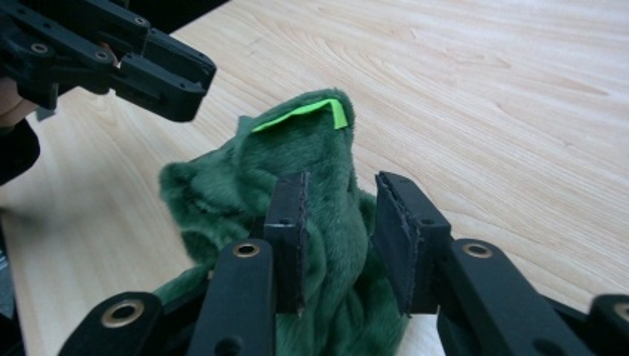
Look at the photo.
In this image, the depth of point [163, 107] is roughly 7 inches.
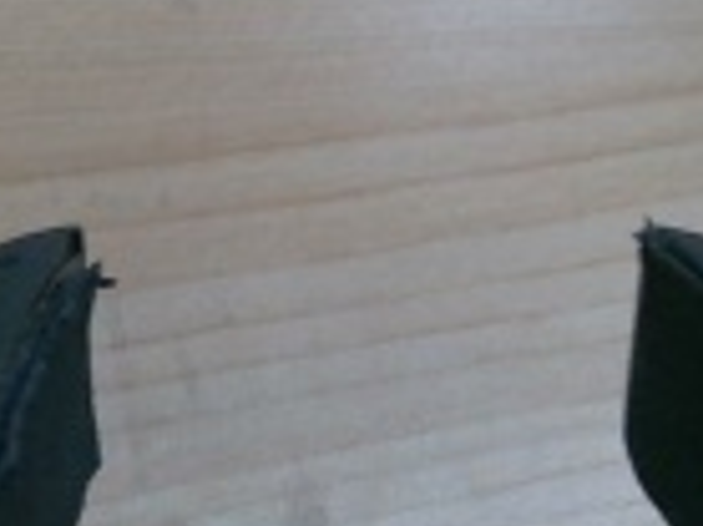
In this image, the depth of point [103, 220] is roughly 6 inches.
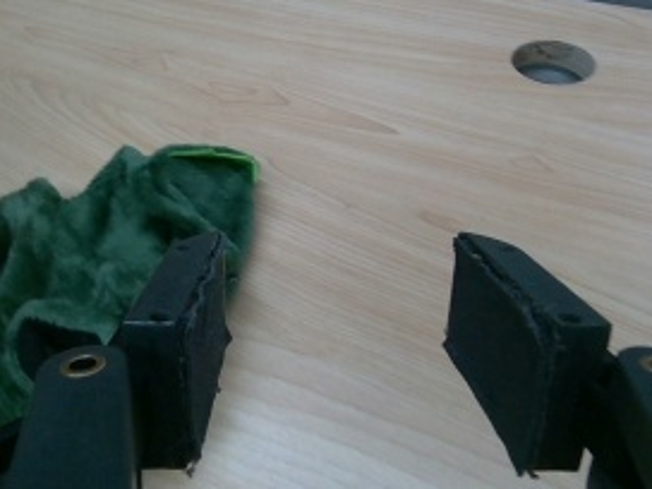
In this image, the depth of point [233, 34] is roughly 15 inches.
